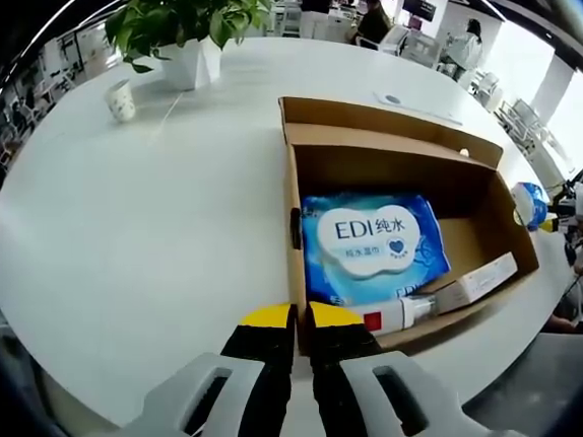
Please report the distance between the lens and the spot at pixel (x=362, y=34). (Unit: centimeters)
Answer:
173.5 centimeters
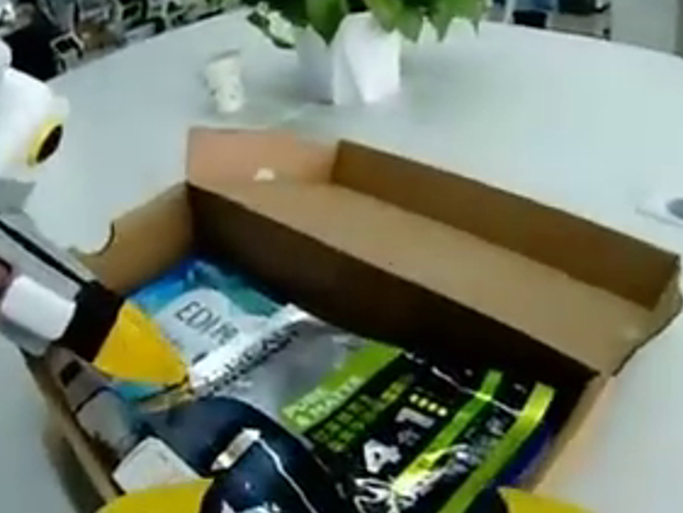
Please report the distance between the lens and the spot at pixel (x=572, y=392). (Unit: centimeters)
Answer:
17.9 centimeters
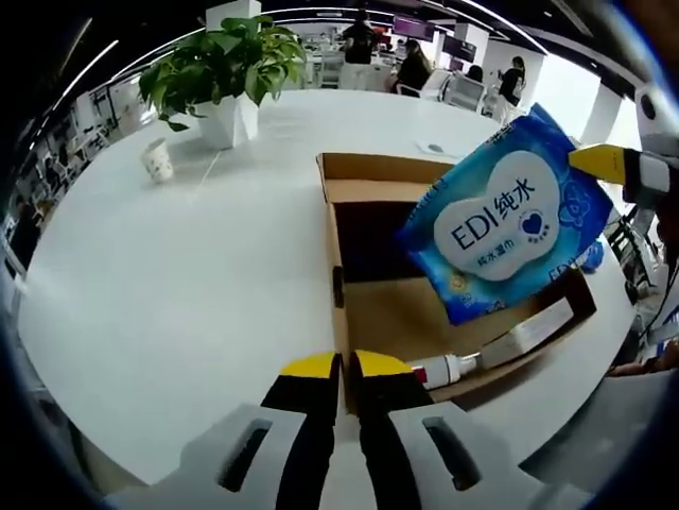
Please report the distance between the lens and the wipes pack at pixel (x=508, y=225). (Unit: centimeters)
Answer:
12.7 centimeters
